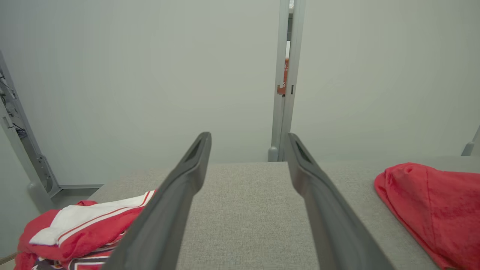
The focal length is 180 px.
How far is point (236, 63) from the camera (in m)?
0.633
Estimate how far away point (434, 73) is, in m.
0.674
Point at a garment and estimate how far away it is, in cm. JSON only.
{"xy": [435, 202], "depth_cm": 22.7}
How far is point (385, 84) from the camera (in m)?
0.684
